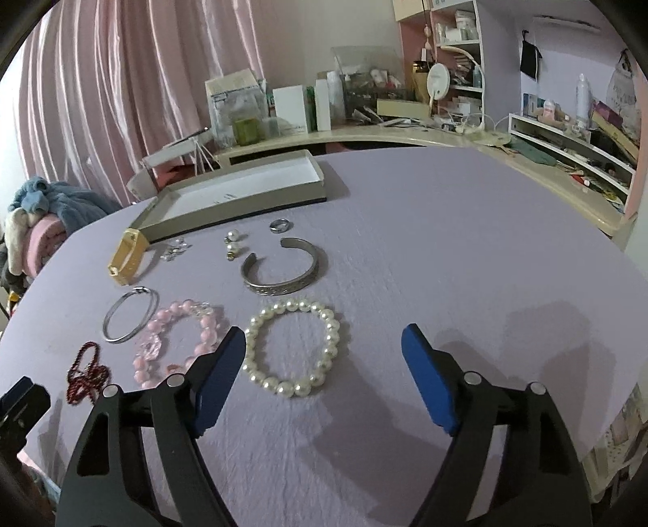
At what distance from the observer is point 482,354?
0.128 meters

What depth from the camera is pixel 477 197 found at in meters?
0.287

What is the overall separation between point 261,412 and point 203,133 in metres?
0.846

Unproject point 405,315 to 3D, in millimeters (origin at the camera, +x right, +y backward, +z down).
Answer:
(56, -162, 36)

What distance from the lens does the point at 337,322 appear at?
0.159 metres

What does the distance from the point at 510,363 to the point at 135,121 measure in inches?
54.63

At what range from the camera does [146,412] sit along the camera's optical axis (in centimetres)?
5.5

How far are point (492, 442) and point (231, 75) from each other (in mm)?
1149

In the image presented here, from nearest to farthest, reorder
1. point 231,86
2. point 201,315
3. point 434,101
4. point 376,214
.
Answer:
point 201,315 < point 376,214 < point 231,86 < point 434,101

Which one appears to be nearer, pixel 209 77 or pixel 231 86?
pixel 231 86

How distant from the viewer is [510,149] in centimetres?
53.5

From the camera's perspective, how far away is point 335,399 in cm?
12.3

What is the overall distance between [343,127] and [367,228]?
77.6 cm

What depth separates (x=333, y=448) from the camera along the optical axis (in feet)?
0.330

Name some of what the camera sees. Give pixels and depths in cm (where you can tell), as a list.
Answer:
- open silver cuff (284,268): 21.6 cm
- pink bead bracelet (178,345)
- lilac worktop (466,243): 21.4 cm
- pearl bracelet (296,349)
- open grey tray (243,211): 29.4 cm
- ring (280,225)

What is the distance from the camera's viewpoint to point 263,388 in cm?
13.1

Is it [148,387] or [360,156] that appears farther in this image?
[360,156]

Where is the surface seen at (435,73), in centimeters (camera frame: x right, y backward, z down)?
(45.4, -71.6, -76.7)
